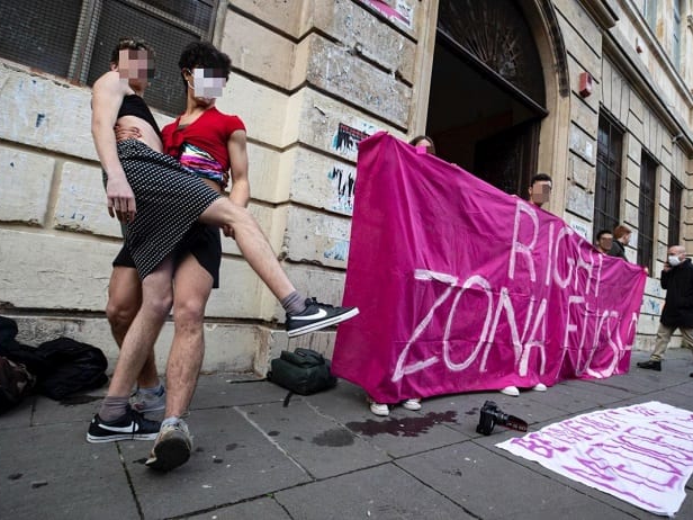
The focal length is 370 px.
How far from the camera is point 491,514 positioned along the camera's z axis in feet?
4.73

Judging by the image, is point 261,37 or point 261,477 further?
point 261,37

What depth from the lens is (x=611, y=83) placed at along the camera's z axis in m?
7.88

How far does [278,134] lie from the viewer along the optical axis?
3.59 meters

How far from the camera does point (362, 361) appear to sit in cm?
265

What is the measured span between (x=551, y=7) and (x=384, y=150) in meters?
5.72

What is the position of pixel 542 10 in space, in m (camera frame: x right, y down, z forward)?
(3.21, -4.08, 6.14)

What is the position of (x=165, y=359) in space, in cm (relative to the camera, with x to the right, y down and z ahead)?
(-144, 79, 295)

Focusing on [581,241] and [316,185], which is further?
[581,241]

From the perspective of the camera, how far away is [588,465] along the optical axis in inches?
76.6

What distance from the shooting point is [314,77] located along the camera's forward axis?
3.46 meters

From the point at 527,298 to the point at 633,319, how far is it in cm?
301

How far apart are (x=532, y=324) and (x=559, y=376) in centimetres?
95

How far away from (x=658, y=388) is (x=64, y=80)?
652cm

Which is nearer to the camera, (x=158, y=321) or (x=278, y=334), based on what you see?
(x=158, y=321)

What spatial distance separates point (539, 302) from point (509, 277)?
0.56 meters

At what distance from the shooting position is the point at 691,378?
539 centimetres

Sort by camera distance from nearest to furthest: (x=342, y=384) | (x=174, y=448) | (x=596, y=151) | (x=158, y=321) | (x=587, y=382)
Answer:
(x=174, y=448), (x=158, y=321), (x=342, y=384), (x=587, y=382), (x=596, y=151)

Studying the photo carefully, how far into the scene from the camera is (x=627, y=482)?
1.81 m

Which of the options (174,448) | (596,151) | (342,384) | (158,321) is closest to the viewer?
(174,448)

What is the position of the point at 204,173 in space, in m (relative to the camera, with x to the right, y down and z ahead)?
(-0.69, -0.42, 1.80)

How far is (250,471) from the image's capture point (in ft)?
5.18

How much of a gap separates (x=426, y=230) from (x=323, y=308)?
1.38m
